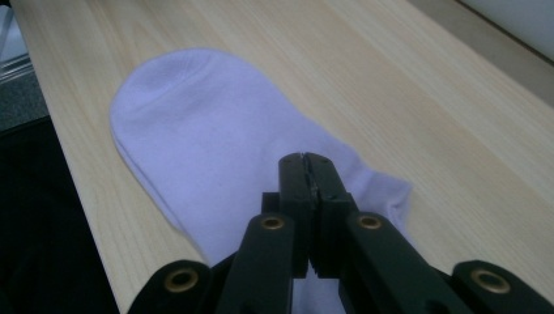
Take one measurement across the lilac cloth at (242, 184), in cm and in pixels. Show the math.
True size ≈ 8.6 cm
Opposite edges: (197, 244), (297, 112)
Size in the image = √((297 − 197)² + (244 − 112)²) = 166 px
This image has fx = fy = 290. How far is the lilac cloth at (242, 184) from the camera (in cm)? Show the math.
Distance from the camera = focal length × true size ÷ size in the image = 290 × 8.6 ÷ 166 = 15.0 cm
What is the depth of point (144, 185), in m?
0.140
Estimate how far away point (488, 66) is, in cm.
17.9
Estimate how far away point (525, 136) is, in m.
0.156
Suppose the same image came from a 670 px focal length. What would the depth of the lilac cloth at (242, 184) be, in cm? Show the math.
Distance from the camera = focal length × true size ÷ size in the image = 670 × 8.6 ÷ 166 = 34.7 cm
